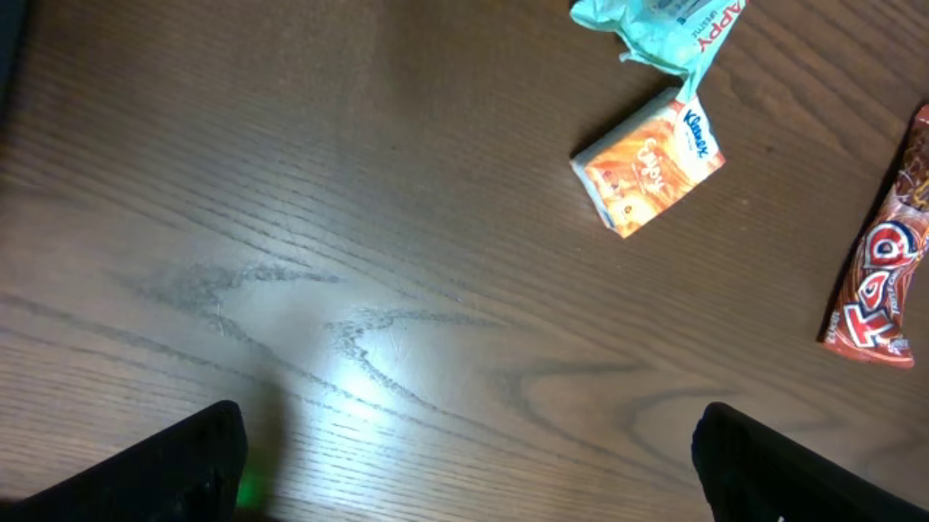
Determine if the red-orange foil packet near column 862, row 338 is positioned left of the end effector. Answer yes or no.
No
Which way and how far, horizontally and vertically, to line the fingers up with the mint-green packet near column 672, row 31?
10.1cm right; 7.3cm up
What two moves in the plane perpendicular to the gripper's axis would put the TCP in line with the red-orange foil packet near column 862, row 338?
28.0cm right; 12.1cm down
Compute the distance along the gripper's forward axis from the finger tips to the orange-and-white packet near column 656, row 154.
Approx. 18.7cm
